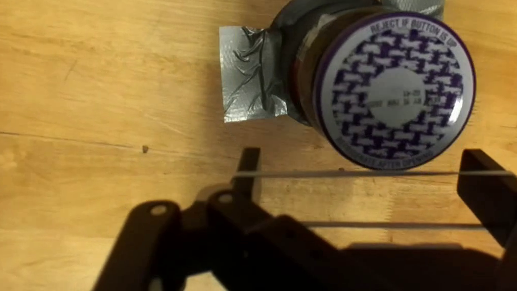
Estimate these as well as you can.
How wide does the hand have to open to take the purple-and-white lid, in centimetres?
6.5 centimeters
